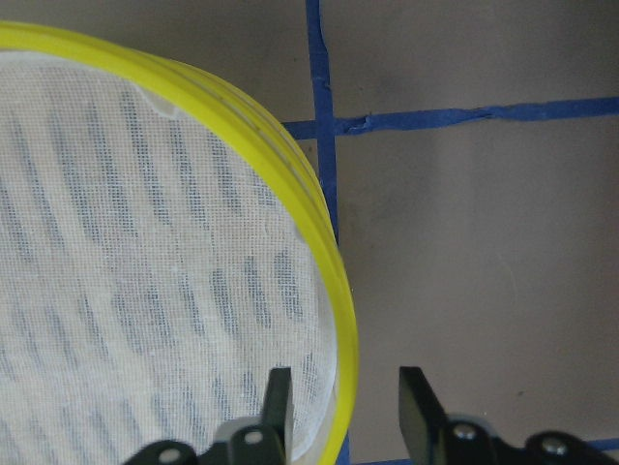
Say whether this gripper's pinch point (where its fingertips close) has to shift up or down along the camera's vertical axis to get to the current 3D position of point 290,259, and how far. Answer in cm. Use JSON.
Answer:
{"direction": "up", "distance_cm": 4.7}

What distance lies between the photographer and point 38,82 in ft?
0.497

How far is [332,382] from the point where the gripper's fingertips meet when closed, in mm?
13

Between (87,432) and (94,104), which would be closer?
(94,104)

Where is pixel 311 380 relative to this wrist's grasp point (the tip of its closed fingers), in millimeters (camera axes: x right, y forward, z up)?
(-12, 29, -4)

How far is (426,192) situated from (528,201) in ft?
0.200

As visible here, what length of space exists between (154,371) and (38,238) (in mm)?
72

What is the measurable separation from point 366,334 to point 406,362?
34 mm

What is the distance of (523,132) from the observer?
0.250 metres

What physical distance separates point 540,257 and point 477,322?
5.5 centimetres

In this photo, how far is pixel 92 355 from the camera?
7.53 inches

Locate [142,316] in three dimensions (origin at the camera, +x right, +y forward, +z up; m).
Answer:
(-0.071, 0.188, -0.035)

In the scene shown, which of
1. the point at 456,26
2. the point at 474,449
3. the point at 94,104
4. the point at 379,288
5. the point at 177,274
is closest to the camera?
the point at 474,449

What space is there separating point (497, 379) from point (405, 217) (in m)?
0.131

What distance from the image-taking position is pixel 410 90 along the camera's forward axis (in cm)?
24.1

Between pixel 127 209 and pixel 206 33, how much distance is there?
11.0 cm

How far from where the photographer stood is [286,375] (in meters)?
0.151

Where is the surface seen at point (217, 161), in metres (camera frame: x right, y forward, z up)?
(-0.036, 0.170, 0.027)

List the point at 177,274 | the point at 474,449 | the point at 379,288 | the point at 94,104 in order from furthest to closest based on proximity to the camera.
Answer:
the point at 379,288 > the point at 177,274 > the point at 94,104 > the point at 474,449

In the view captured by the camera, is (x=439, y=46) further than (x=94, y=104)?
Yes

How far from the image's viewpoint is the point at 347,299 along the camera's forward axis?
15.5cm

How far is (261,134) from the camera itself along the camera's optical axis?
0.159 m

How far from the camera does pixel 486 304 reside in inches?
11.07

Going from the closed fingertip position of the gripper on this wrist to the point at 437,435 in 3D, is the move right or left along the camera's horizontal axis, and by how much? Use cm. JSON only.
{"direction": "right", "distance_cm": 2.0}

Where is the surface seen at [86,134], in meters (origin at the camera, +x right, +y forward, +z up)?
(-0.081, 0.162, 0.035)

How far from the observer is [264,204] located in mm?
176
